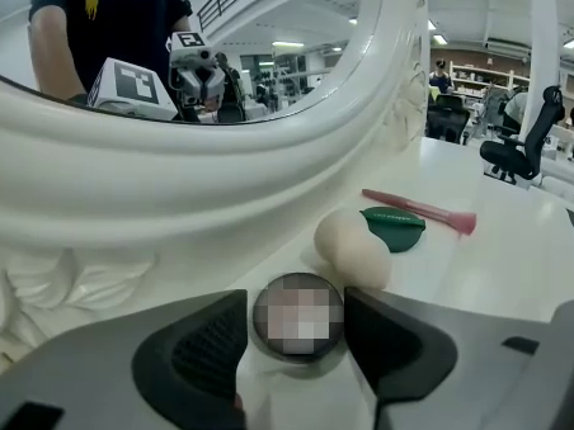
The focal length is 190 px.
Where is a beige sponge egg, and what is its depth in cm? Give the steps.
Location: (352, 245)
Edges: (333, 269), (375, 236)
Span in the image = sqrt((375 - 333)**2 + (269 - 236)**2) = 53 px
True span ~ 3.2 cm
Distance from the camera = focal length * true span / span in the image = 190 * 3.2 / 53 = 11.5 cm
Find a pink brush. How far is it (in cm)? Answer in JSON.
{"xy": [417, 208], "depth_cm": 16.4}
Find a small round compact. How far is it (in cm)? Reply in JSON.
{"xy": [297, 317], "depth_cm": 8.3}
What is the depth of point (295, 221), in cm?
15.2
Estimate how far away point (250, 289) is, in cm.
12.3
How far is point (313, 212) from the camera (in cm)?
16.9
